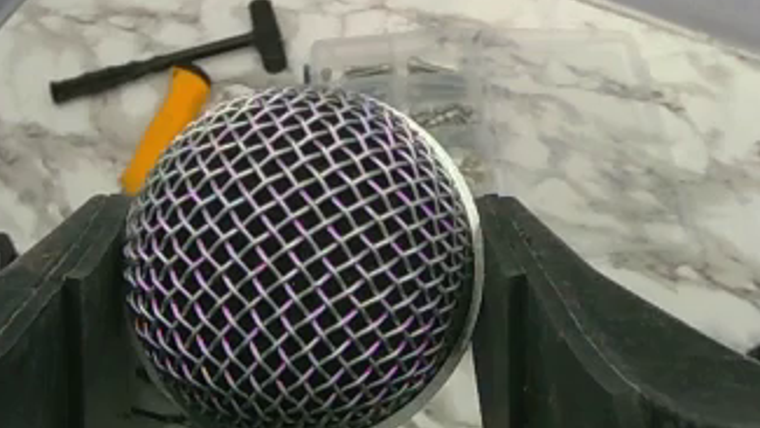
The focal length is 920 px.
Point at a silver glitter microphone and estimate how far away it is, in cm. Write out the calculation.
Location: (302, 251)
Edges: (130, 286), (481, 254)
Span in pixels = sqrt((481 - 130)^2 + (286 - 254)^2) = 352 px
Physical span ≈ 4.7 cm
Distance from the camera = focal length * physical span / span in pixels = 920 * 4.7 / 352 = 12.3 cm
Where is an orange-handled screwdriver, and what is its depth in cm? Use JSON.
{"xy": [188, 94], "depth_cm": 75.8}
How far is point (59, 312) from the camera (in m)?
0.10
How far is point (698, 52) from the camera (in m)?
0.78
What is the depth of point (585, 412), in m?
0.08
